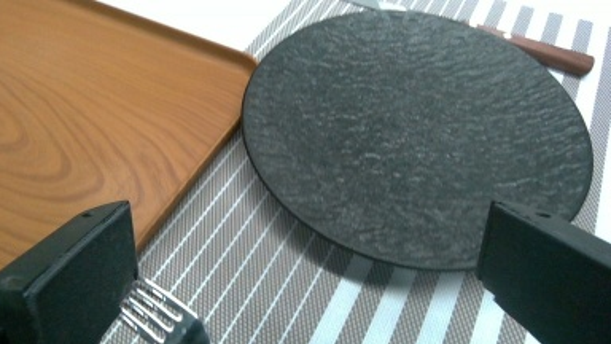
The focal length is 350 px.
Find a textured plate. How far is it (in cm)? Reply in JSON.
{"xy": [411, 123], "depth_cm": 22.8}
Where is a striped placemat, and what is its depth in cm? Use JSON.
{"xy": [322, 314], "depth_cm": 17.8}
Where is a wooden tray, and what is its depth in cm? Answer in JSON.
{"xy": [89, 97], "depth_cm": 25.9}
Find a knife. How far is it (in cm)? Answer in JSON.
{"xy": [565, 59], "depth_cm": 25.5}
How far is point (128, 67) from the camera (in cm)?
27.6
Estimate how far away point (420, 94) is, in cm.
24.0
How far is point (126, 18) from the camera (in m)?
0.303
